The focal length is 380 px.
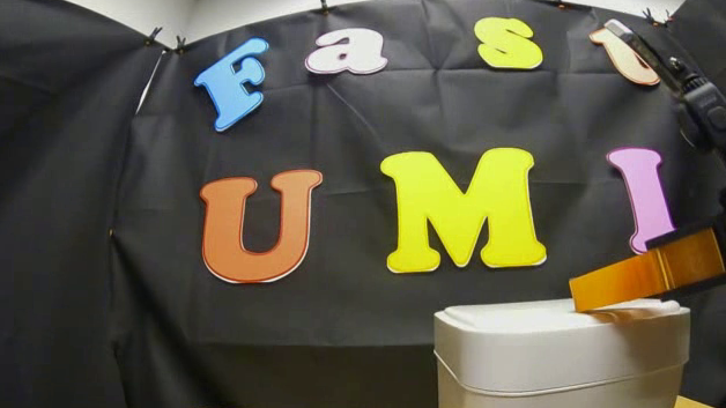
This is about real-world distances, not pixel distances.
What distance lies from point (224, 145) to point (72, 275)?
52.5 centimetres

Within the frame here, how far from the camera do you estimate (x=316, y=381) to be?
68.4cm

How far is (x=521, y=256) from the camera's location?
721 millimetres

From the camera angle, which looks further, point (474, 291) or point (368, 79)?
point (368, 79)

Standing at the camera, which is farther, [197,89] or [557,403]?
[197,89]

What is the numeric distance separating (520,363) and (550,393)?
32 mm

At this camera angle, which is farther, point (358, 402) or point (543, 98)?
point (543, 98)

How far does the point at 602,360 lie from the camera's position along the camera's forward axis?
175 mm

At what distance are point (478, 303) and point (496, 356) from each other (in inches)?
22.06

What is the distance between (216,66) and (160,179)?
42.3 cm

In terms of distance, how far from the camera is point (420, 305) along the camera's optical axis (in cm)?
72.0

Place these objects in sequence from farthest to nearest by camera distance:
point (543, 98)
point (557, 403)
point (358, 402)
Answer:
point (543, 98) > point (358, 402) > point (557, 403)

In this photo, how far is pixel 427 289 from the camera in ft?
2.399

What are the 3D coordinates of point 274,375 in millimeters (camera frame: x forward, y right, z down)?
(696, -194, 408)

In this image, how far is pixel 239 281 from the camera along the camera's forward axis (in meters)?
0.774

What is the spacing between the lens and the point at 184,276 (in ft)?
2.573

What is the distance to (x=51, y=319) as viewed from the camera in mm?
578

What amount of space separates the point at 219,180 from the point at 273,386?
56.2cm

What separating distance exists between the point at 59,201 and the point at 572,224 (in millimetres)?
1182

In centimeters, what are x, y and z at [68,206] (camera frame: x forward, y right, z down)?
(69.9, -71.0, -4.9)

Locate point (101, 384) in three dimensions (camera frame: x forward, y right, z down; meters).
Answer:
(0.633, -0.654, 0.449)

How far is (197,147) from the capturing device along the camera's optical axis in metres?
0.897

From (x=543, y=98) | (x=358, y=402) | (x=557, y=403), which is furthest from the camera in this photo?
(x=543, y=98)
